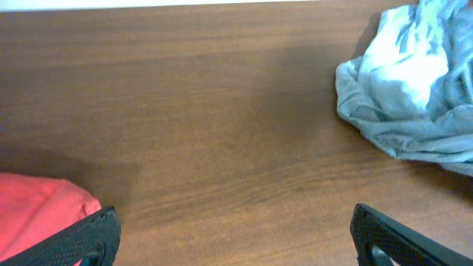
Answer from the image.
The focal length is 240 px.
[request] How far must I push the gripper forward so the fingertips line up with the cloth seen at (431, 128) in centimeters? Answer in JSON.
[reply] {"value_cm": 24.9}
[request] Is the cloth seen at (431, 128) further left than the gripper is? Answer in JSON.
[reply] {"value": false}
